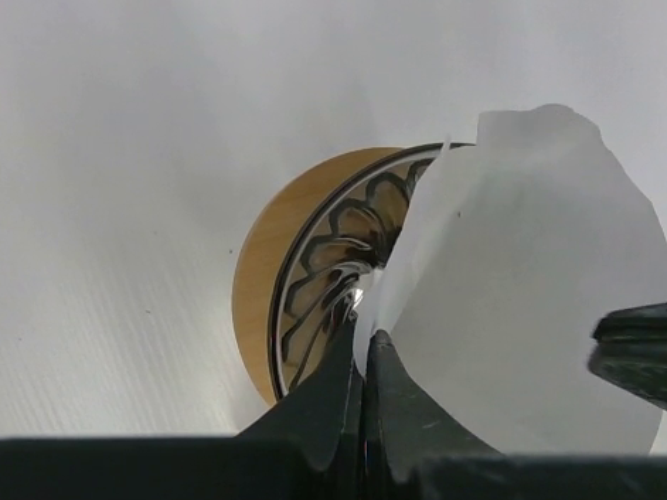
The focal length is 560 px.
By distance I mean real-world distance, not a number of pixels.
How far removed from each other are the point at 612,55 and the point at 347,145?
215 mm

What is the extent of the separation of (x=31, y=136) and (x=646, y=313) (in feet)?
1.033

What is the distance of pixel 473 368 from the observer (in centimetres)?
16.0

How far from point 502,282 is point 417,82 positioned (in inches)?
9.29

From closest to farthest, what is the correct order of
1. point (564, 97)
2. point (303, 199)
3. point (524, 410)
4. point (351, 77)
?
point (524, 410)
point (303, 199)
point (351, 77)
point (564, 97)

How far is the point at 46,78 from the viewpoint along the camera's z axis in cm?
31.1

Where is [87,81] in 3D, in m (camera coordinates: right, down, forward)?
(-0.137, -0.093, 0.316)

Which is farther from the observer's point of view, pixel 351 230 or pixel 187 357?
pixel 187 357

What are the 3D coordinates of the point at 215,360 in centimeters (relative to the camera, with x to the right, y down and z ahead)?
(-7.2, 6.8, 34.1)

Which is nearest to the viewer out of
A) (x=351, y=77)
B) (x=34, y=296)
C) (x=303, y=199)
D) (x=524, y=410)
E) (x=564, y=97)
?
(x=524, y=410)

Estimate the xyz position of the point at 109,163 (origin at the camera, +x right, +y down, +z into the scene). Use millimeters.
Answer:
(-127, -49, 321)

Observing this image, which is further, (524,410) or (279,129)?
(279,129)

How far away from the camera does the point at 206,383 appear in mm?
340

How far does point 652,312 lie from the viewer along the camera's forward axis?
0.104 m

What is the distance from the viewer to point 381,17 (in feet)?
1.166

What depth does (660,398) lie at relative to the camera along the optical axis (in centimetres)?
10.6

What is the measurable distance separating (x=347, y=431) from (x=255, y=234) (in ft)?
0.425

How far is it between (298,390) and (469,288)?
77mm

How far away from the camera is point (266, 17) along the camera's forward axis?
33.8 cm

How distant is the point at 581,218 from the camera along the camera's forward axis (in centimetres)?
15.6

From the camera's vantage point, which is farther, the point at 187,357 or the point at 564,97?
the point at 564,97

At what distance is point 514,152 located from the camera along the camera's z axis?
15.2 centimetres

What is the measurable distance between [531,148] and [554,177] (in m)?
0.011
